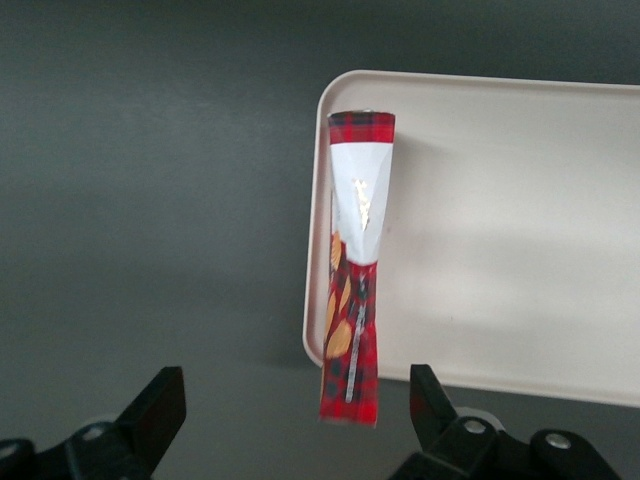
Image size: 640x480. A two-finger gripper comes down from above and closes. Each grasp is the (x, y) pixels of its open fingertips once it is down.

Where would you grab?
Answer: [[316, 268], [392, 273]]

